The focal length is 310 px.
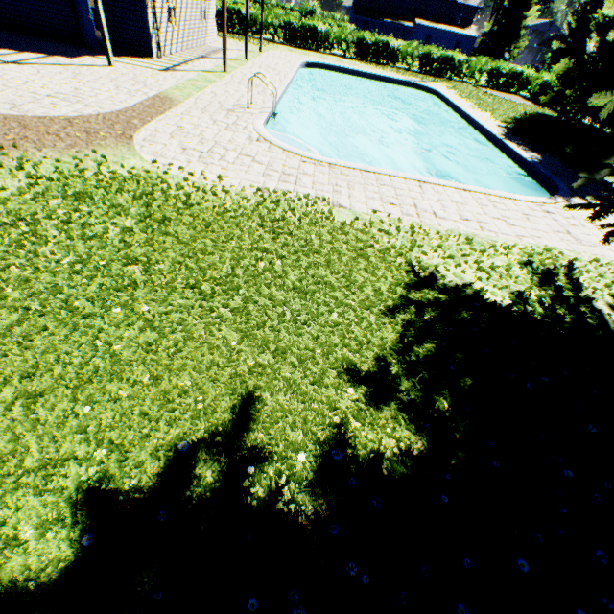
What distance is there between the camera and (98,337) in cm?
324

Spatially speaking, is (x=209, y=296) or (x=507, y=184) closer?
(x=209, y=296)

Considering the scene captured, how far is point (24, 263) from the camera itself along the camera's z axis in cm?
385

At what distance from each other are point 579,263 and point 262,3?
79.4 ft

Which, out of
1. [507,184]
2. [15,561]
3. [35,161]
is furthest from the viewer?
[507,184]

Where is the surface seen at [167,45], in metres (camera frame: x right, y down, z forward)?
(-6.77, -12.67, 14.88)

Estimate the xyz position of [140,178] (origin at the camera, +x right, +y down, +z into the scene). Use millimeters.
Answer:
(-3115, -2397, 5746)

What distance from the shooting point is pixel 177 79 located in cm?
1196

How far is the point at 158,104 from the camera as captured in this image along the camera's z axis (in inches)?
369

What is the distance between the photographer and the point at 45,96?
8.24 m

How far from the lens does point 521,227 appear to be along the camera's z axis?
7090mm

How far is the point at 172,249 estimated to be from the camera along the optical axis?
14.5 ft

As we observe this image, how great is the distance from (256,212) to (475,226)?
475 cm

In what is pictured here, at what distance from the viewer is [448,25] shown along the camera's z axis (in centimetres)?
5097

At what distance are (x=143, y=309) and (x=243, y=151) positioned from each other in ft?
18.8

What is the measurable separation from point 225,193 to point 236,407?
446 centimetres

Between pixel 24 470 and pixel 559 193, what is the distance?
42.2ft

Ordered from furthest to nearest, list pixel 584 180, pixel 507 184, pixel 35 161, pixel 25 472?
pixel 507 184 → pixel 35 161 → pixel 584 180 → pixel 25 472

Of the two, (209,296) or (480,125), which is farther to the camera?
(480,125)

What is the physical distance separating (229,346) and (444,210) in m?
6.08

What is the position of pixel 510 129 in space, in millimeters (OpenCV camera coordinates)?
(10174, -8833, 15320)

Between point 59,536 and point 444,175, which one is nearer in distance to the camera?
point 59,536

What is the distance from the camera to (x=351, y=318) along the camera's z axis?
405cm
